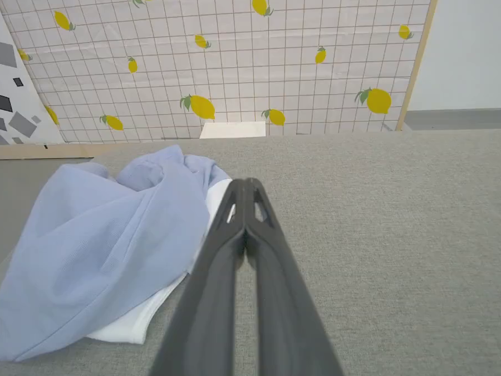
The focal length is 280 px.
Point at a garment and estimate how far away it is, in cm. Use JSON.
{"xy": [109, 242], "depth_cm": 20.9}
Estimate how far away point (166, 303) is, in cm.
22.6
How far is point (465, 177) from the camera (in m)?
0.321
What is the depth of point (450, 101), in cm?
100.8
